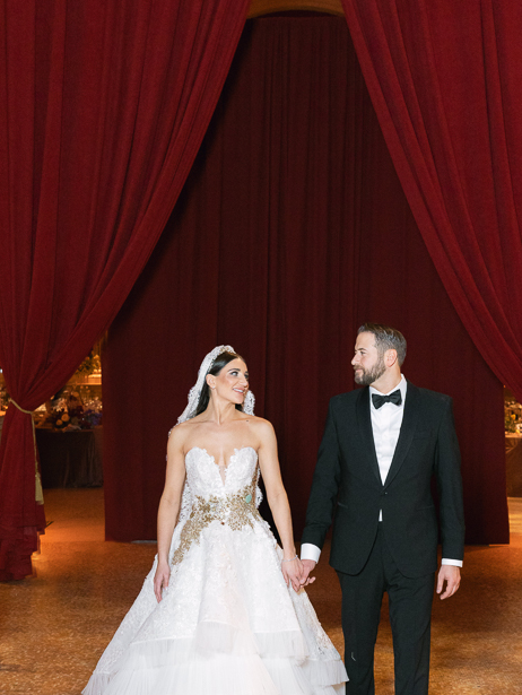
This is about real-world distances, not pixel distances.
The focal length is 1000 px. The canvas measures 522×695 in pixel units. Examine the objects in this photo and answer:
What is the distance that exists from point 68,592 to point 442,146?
3.62 meters

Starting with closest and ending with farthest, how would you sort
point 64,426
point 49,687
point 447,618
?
point 49,687 → point 447,618 → point 64,426

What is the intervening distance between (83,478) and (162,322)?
3651mm

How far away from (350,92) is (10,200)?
354 cm

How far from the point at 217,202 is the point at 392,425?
17.7 feet

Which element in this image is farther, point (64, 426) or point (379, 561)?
point (64, 426)

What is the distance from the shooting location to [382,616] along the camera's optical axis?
6035mm

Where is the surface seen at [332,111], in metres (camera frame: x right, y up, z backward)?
(0.62, 2.03, -8.63)

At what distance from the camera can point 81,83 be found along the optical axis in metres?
6.16

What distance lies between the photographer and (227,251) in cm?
861

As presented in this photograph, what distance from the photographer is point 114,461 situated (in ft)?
27.5

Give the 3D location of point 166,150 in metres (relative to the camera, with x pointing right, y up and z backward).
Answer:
(-0.58, 1.20, -6.17)

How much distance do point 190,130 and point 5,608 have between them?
3.08 m

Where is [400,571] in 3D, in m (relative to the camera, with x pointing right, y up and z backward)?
(0.46, -0.74, -3.28)

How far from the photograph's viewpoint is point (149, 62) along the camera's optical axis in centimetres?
610

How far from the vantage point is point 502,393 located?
8341 mm

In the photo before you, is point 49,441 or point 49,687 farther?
point 49,441

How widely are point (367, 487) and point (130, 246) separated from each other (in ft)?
10.5

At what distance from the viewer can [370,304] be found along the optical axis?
28.2ft

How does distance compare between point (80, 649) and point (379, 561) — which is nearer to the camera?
point (379, 561)

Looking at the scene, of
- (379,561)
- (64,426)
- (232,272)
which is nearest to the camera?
(379,561)

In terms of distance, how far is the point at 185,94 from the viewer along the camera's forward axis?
6.15 metres

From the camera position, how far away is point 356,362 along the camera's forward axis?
3.35 m
